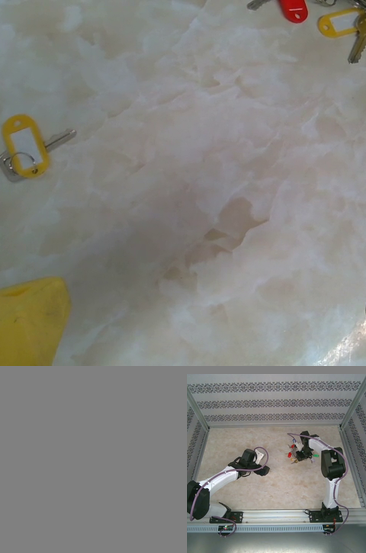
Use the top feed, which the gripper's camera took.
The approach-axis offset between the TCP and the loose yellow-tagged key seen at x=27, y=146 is 12.4 cm.
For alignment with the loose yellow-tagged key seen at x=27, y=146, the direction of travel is left.
